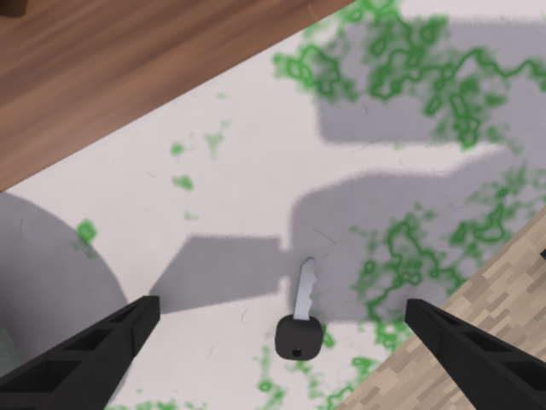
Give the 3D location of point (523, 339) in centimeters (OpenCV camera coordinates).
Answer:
(103.5, 55.6, 103.0)

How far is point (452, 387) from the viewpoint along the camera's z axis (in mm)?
1071

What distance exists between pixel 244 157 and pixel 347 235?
0.155ft

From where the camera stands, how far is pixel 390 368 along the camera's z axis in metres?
1.038

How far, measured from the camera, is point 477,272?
3.135 ft

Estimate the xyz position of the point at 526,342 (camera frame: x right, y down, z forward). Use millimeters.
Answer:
(1054, 572, 1035)

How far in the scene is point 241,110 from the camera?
0.082 m

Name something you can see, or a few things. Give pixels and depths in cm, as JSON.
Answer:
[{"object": "key", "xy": [300, 322], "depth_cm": 9.7}]

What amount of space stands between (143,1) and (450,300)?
124.3cm

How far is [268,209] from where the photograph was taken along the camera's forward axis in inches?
3.54

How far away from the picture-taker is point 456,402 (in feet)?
3.577

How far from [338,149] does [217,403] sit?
117 mm

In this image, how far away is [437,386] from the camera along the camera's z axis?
42.01 inches

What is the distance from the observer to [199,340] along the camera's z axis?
101 millimetres

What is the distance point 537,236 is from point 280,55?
1.315 metres
